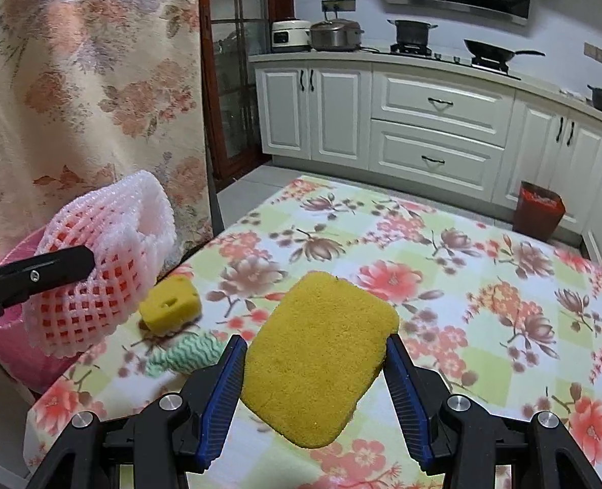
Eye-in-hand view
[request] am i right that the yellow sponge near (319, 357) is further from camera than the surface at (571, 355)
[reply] no
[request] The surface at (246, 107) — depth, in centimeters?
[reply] roughly 210.6 cm
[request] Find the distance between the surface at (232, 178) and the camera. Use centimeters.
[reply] roughly 206.9 cm
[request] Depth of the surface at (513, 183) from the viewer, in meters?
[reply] roughly 1.337 m
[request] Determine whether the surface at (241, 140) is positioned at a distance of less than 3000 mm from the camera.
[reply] yes
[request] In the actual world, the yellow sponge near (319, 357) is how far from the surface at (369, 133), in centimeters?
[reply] roughly 171.6 cm
